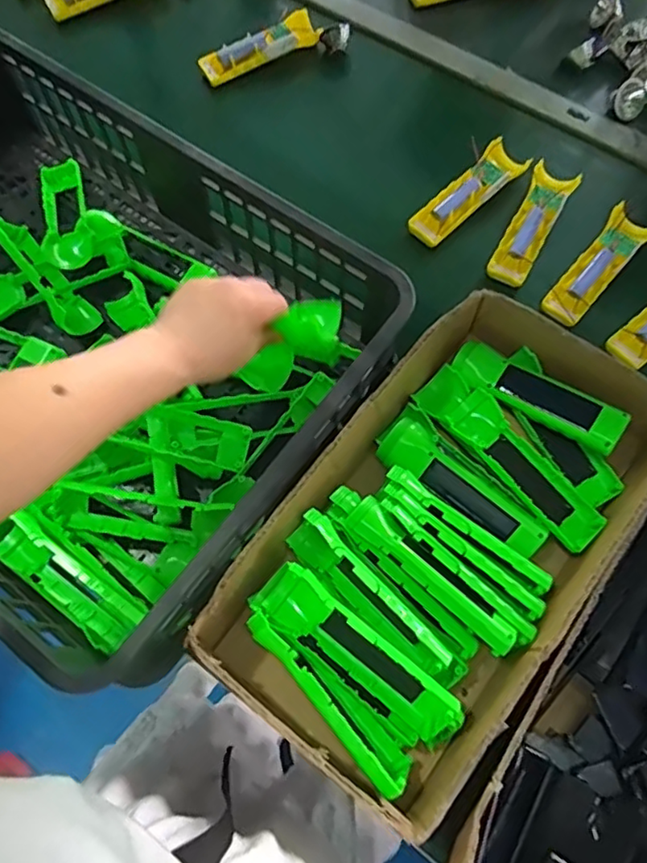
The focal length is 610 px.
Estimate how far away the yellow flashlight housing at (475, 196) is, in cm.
70.8
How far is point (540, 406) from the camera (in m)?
0.545
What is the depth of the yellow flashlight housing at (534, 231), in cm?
69.3
